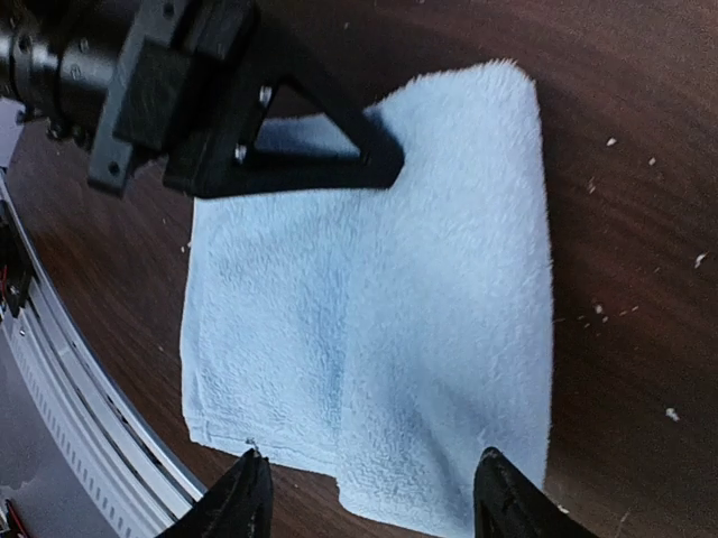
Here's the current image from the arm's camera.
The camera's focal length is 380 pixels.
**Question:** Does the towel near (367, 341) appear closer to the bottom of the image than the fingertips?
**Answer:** no

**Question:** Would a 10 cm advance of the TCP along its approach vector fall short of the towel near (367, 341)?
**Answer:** no

